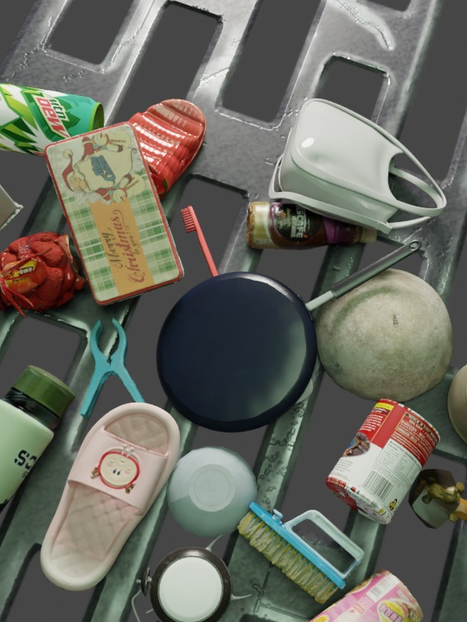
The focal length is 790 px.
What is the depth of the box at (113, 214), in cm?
96.6
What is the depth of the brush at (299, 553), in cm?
89.6
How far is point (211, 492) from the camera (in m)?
0.90
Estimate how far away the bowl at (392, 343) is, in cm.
97.6
